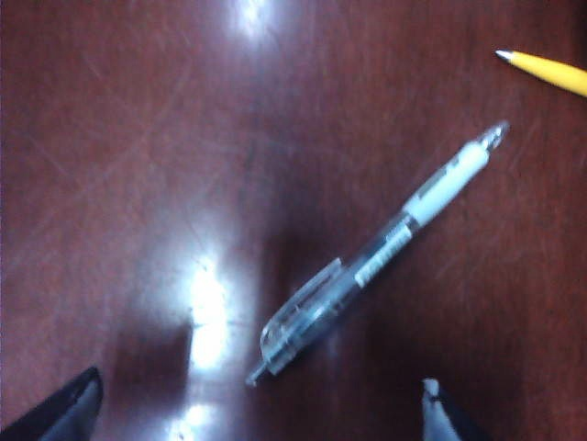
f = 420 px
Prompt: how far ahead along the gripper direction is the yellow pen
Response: It's 0.123 metres.

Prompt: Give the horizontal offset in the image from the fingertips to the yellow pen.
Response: 0.120 metres to the right, more or less.

